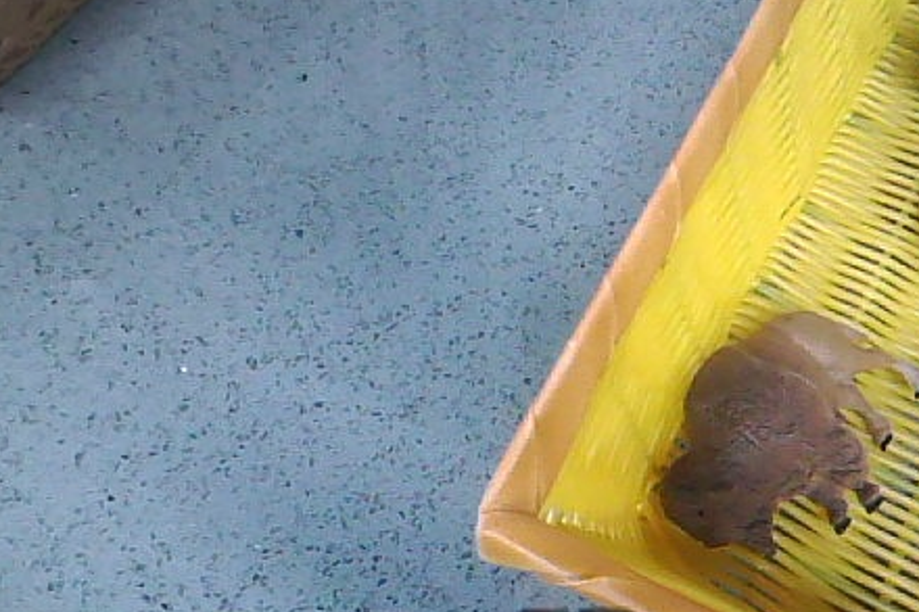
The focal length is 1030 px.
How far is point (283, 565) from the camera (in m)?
0.310
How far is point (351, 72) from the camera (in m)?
0.387
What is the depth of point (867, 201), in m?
0.369
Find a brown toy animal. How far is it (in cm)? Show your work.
Location: (769, 435)
Edges: (688, 396), (868, 475)
Size in pixels = sqrt((868 - 688)^2 + (475 - 396)^2) = 197 px
Real size: about 5.6 cm
Distance = focal length * real size / size in pixels = 1030 * 5.6 / 197 = 29.3 cm
